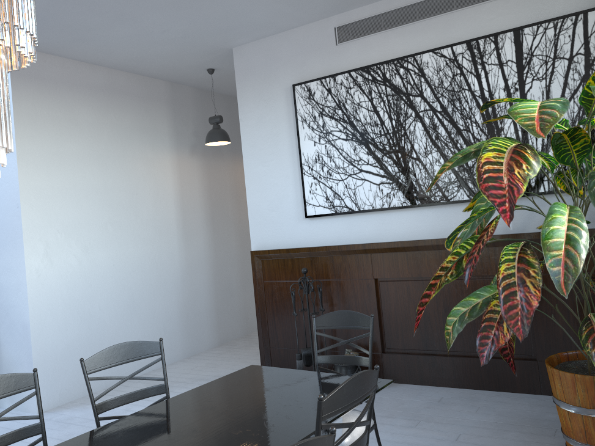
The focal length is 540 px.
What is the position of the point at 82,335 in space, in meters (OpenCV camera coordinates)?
(-2.08, 1.08, 5.27)

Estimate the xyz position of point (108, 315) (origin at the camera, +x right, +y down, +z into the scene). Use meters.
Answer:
(-1.92, 0.94, 5.54)

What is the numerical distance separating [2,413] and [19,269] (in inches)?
115

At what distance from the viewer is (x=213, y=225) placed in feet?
23.0

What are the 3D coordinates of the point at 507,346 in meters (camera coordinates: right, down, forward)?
(1.35, 0.79, 3.50)

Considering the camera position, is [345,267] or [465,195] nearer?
[465,195]

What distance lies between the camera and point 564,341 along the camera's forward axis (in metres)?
4.01

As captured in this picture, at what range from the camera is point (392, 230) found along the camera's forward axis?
470 centimetres

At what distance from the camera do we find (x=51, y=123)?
5140mm

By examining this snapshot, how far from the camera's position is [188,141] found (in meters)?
6.73

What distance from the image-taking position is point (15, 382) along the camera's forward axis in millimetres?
2339

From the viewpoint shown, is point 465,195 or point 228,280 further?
point 228,280

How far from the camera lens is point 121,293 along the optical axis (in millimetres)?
5705

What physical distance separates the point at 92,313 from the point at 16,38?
170 inches

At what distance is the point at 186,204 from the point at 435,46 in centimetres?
355

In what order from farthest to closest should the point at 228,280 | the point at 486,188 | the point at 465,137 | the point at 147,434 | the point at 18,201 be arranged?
the point at 228,280 → the point at 18,201 → the point at 465,137 → the point at 486,188 → the point at 147,434

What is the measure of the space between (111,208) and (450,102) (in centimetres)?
354

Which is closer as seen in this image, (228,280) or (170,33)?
(170,33)

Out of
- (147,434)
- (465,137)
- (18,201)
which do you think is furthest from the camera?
(18,201)

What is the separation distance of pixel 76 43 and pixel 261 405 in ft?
13.2

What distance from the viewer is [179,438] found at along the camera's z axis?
6.85 ft

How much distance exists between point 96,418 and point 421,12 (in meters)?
3.81

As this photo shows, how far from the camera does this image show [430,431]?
12.0 feet
